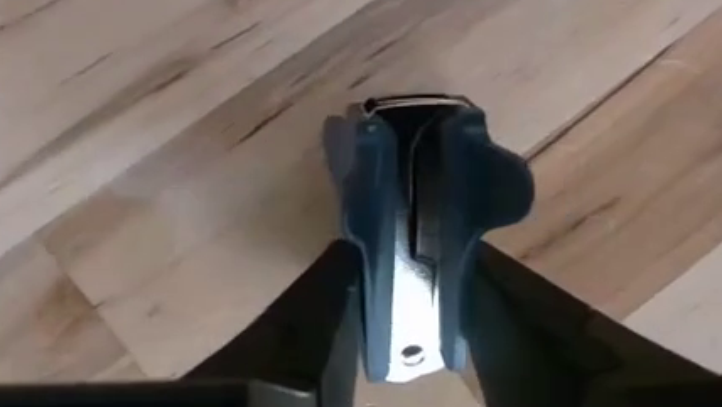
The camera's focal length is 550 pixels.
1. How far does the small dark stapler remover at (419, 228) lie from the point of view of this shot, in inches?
~4.0 in
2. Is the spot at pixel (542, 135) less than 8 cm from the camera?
no
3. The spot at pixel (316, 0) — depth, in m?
~0.107 m
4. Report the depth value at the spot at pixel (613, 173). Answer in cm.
~11.9 cm
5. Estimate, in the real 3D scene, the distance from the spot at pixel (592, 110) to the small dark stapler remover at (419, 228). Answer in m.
~0.050 m
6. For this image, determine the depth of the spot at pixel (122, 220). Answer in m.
~0.107 m
